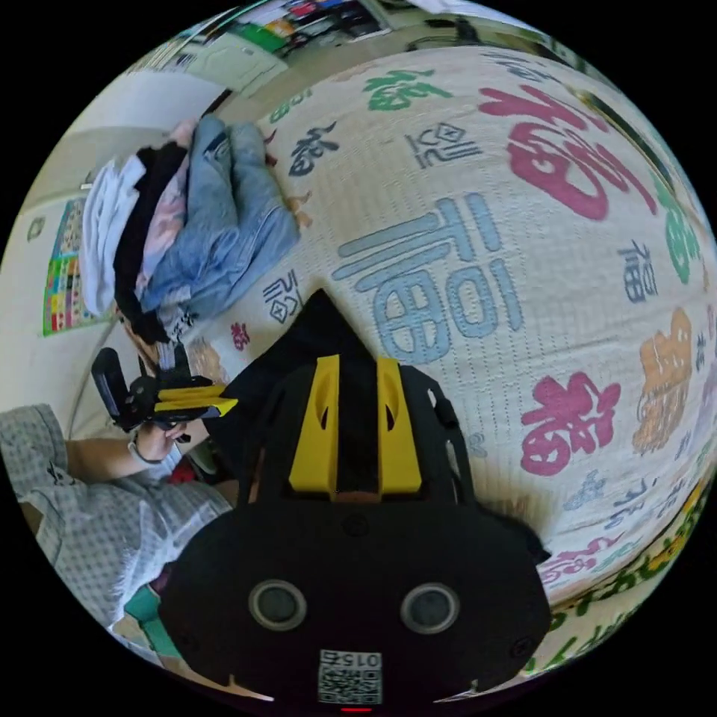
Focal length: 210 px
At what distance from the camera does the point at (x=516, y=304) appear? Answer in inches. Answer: 6.4 in
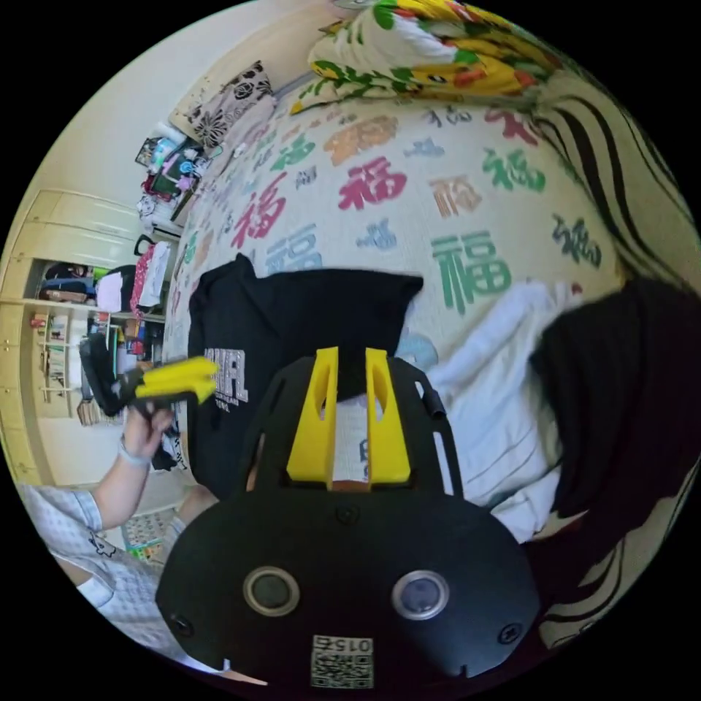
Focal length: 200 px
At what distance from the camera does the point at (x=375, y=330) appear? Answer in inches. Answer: 12.3 in
